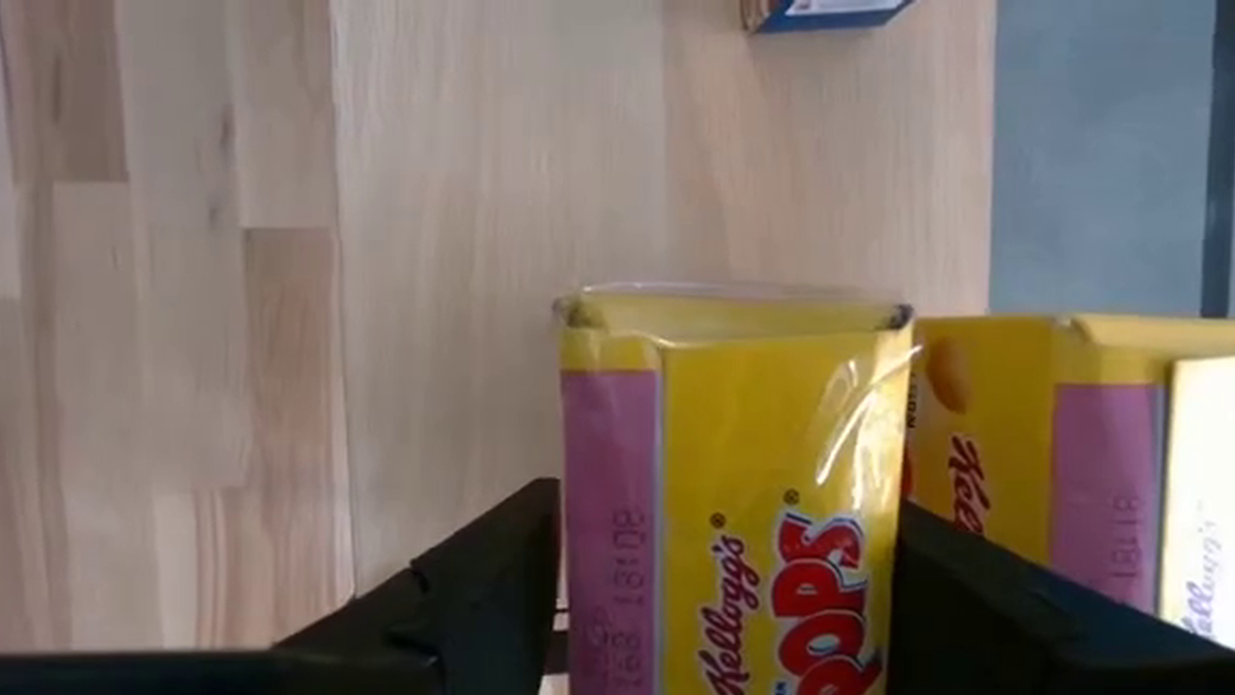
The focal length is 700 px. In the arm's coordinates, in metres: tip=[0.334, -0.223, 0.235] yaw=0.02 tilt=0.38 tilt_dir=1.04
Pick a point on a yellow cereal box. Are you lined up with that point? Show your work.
Yellow cereal box: pixel (737, 388)
Where the gripper would land: (706, 503)
Error right in the image: about -0.007 m (as if seen from straight overhead; perspective puts the point's pixel right of the landing spot)
Error up in the image: about 0.020 m
Image right, in the arm's axes = (cos(yaw), sin(yaw)) = (cos(0.02), sin(0.02)) = (1.000, 0.020)
Image up, in the arm's axes = (-sin(yaw), cos(yaw)) = (-0.020, 1.000)
Move = error right * image right + error up * image up = -0.007 * (1.000, 0.020) + 0.020 * (-0.020, 1.000) = (-0.007, 0.020) m
Goal = tip + move = (0.334, -0.223) + (-0.007, 0.020) = (0.327, -0.203) m
Distance to move = sqrt((-0.007)^2 + 0.020^2) = 0.021 m
Lined up (within 0.02 m)? 0.021 >= 0.02, so no
